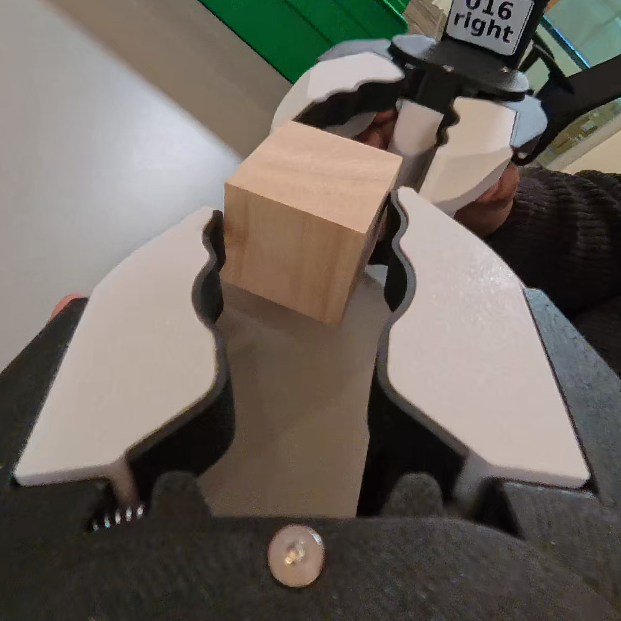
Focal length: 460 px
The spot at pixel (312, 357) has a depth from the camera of 246 mm.
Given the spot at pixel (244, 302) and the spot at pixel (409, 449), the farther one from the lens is the spot at pixel (244, 302).
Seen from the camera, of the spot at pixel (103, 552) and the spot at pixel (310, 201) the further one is the spot at pixel (310, 201).
